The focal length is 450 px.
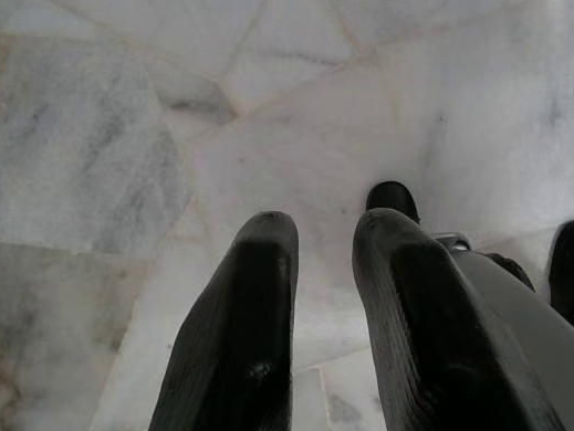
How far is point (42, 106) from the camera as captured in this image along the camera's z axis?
2.272 ft

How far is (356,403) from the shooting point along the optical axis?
0.670m

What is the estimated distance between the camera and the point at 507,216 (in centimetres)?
63.9

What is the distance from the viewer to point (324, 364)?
2.197 ft

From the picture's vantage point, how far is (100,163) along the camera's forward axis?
68.6cm

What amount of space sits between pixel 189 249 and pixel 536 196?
51.2 centimetres

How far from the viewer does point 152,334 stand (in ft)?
2.272

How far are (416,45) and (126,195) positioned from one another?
1.582ft

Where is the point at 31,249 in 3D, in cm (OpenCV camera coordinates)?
(-39.7, 5.2, 70.5)

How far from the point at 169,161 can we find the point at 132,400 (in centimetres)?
37.1

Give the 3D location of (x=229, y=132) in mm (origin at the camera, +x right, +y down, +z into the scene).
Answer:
(-85, -124, 663)

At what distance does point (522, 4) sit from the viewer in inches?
24.33

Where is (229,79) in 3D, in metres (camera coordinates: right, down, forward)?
(-0.085, -0.203, 0.659)

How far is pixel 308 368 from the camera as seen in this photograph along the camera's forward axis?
0.672 meters

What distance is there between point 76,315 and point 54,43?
42.2 cm

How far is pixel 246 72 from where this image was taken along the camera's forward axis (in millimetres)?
656

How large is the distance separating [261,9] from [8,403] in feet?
2.381

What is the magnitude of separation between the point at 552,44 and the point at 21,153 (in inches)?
31.85
